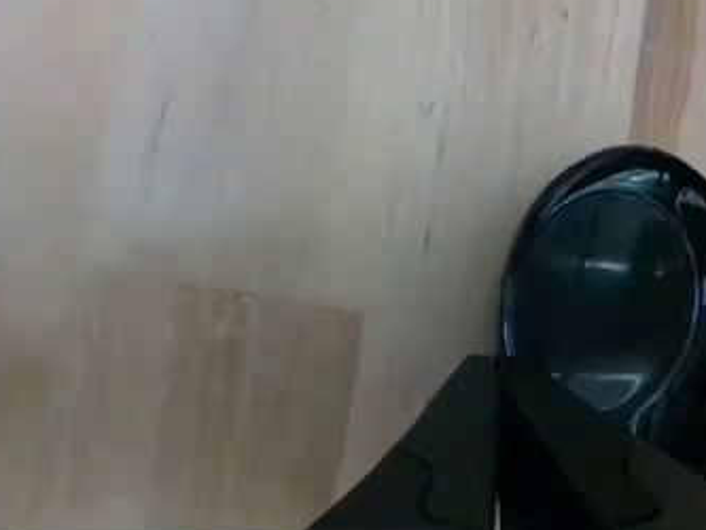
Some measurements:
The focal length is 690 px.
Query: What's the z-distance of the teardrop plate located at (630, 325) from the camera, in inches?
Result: 4.6 in
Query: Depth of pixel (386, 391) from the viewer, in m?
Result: 0.114 m
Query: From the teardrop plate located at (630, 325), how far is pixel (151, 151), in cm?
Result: 8.5 cm
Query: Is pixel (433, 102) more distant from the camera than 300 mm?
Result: no
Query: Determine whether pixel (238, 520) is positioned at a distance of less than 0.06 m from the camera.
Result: no
